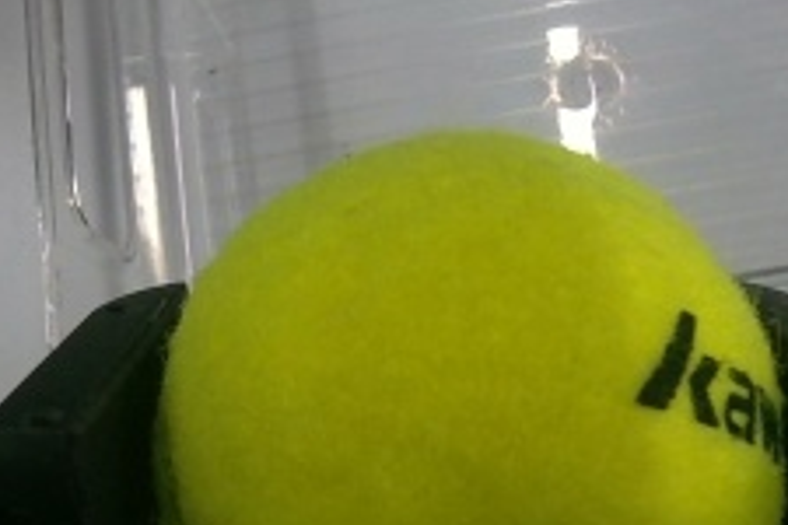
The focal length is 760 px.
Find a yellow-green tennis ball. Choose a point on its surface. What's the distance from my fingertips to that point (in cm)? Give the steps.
Where the fingertips would meet: at (454, 408), depth ≈ 11.2 cm
Yellow-green tennis ball: at (471, 446), depth ≈ 6.5 cm
Ahead = object depth - fingertip depth = 6.5 - 11.2 = -4.7 cm
Right of the fingertips ≈ -0.2 cm
Down from the fingertips ≈ 0.0 cm
Distance = sqrt(ahead^2 + right^2 + down^2) = sqrt((-4.7)^2 + (-0.2)^2 + 0.0^2) = 4.7 cm
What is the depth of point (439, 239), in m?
0.071
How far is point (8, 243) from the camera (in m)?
0.232
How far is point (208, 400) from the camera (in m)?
0.073
